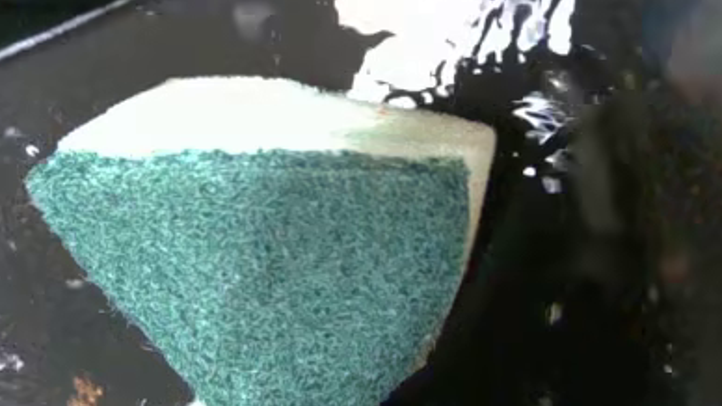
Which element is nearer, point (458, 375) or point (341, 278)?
point (341, 278)

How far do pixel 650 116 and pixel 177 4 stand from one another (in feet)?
0.239

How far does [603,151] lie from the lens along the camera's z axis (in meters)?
0.089

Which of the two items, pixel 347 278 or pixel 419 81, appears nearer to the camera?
pixel 347 278

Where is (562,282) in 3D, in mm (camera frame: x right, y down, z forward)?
(29, 11, 91)

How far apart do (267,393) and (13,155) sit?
2.75 inches

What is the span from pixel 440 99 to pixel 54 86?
6.7 centimetres

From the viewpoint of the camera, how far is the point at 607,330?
9.1 cm

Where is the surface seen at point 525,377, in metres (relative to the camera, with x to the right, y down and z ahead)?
(0.024, 0.026, 0.093)

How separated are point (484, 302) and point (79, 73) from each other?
78mm

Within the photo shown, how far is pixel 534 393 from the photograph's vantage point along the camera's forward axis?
9.3 centimetres

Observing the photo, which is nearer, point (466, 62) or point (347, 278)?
point (347, 278)

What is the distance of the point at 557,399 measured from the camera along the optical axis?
93 millimetres

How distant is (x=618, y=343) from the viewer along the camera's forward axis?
3.58 inches

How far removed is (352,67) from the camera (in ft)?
0.305

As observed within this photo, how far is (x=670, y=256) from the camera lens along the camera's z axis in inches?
3.50

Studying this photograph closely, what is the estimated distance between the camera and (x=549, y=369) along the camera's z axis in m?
0.093

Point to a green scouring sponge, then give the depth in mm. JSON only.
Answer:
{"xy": [285, 276], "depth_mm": 68}
